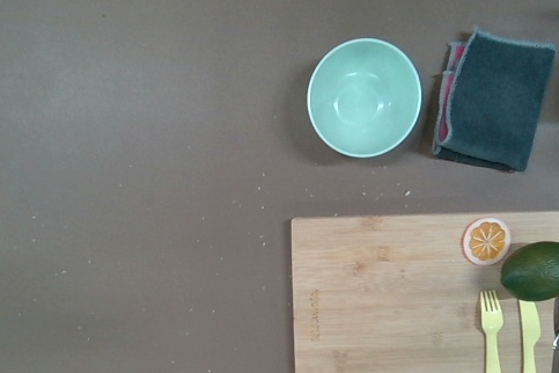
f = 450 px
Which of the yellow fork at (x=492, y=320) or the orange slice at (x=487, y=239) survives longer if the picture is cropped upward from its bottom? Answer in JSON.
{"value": "the orange slice"}
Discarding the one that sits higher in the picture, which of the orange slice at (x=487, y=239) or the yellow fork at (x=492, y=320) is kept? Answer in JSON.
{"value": "the yellow fork"}
